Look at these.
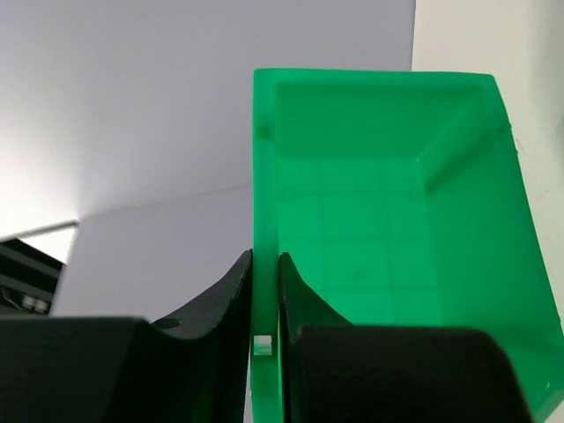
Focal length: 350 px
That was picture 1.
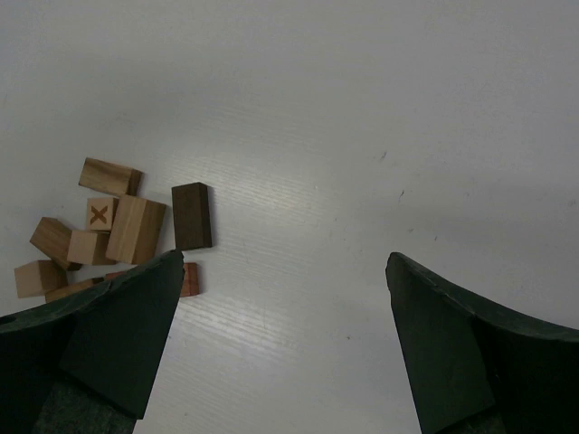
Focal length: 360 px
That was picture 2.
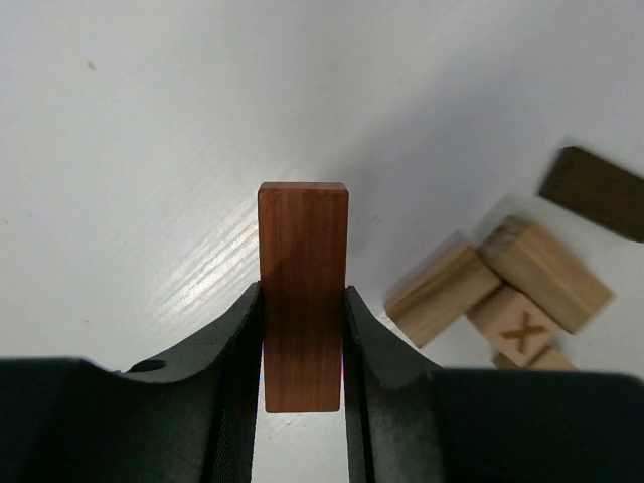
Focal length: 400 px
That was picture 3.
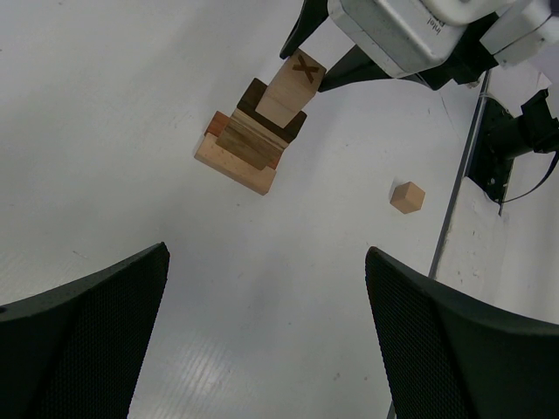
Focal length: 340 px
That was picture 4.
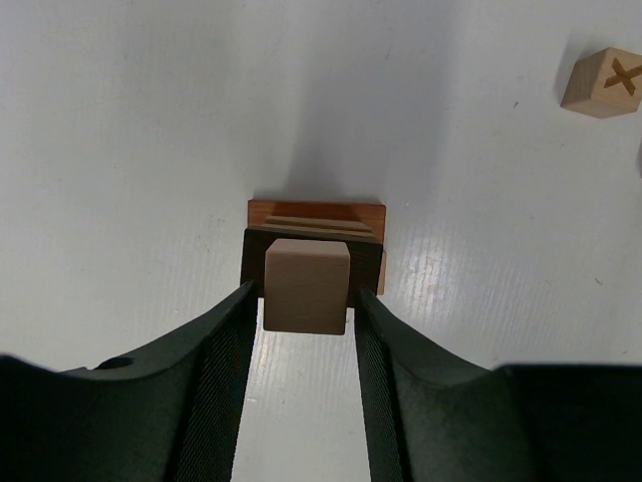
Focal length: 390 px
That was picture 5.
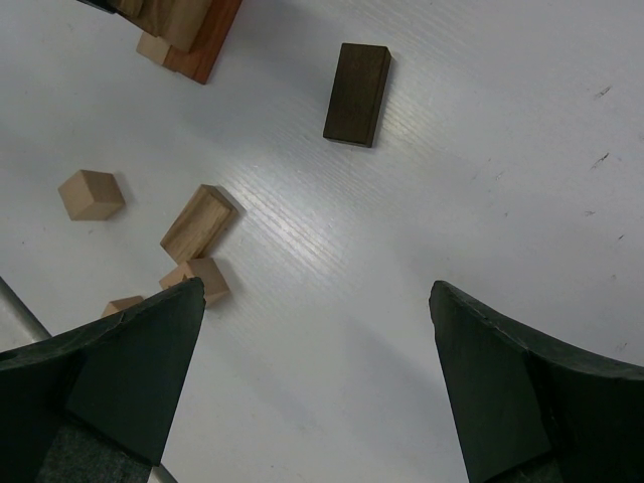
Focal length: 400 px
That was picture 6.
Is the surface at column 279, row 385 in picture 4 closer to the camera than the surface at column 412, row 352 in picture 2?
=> Nope.
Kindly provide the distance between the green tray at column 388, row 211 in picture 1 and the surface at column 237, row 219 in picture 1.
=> 58.1 centimetres.
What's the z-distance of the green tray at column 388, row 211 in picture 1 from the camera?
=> 21.3 centimetres.
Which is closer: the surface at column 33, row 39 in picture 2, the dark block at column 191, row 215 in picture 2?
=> The dark block at column 191, row 215 in picture 2.
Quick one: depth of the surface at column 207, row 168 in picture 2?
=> 33.6 centimetres.
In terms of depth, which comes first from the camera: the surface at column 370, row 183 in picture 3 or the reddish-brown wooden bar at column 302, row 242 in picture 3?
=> The reddish-brown wooden bar at column 302, row 242 in picture 3.
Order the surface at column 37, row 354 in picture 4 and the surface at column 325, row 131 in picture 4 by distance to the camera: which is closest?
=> The surface at column 37, row 354 in picture 4.
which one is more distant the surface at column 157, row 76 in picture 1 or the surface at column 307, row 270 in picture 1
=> The surface at column 157, row 76 in picture 1.
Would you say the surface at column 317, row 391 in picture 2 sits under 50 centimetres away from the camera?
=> Yep.
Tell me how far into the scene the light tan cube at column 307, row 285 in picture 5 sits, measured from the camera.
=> 13.9 centimetres.
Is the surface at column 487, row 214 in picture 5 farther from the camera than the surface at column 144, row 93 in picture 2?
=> Nope.
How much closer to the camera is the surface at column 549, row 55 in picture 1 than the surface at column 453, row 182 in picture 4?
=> 34.6 centimetres.
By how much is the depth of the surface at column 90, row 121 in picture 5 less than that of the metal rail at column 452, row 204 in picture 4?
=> 27.7 centimetres.
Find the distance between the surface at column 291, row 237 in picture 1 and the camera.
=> 20.6 centimetres.
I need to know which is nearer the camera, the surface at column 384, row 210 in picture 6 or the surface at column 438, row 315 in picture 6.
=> The surface at column 438, row 315 in picture 6.
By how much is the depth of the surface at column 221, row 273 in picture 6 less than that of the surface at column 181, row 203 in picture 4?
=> 6.0 centimetres.
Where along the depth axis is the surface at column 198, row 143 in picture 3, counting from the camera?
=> 22.4 centimetres.
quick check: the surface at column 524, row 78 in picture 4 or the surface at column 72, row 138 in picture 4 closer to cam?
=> The surface at column 72, row 138 in picture 4.
